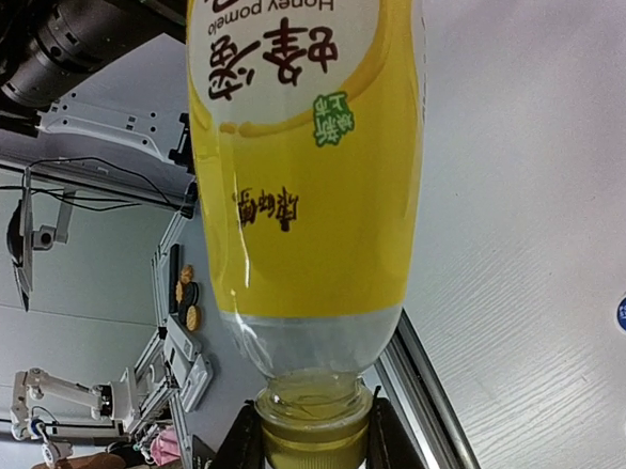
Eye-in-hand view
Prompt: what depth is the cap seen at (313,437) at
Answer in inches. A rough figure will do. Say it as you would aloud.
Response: three inches

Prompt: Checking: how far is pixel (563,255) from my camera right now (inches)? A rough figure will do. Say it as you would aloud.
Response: nine inches

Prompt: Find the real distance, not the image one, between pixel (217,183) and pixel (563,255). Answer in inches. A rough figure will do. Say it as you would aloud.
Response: ten inches

